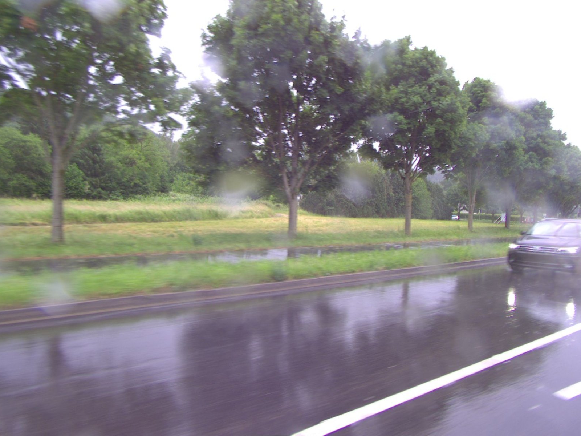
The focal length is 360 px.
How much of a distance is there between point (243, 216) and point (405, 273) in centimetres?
2143

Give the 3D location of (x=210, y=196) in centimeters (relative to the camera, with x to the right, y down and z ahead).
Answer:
(-1298, -341, 5791)

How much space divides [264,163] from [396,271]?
828 cm

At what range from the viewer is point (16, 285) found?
5.24 m

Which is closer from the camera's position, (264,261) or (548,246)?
(264,261)

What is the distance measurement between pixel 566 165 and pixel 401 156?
91.7 ft

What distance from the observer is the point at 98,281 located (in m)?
5.86

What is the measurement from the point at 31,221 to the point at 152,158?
52380 millimetres

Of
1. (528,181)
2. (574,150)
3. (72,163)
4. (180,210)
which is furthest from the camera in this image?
(72,163)

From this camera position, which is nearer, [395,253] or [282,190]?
[395,253]

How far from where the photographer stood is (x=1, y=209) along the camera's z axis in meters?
18.7

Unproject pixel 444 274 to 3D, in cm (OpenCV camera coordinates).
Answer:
(515, 181, 1209)

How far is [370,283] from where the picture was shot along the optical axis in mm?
9643

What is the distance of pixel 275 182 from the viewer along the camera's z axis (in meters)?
16.5

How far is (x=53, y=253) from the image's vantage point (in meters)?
9.20

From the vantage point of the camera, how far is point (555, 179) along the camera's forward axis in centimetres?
3815

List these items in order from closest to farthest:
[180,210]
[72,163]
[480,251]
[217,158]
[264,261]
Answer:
[264,261] < [480,251] < [217,158] < [180,210] < [72,163]

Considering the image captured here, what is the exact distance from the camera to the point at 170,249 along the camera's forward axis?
10862mm

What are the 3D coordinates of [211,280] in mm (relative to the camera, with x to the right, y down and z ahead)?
(-1535, 1163, 6899)

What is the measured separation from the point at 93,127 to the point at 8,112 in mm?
3969

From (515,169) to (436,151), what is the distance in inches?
595

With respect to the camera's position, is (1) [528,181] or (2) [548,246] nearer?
(2) [548,246]

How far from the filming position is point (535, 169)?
32241 millimetres
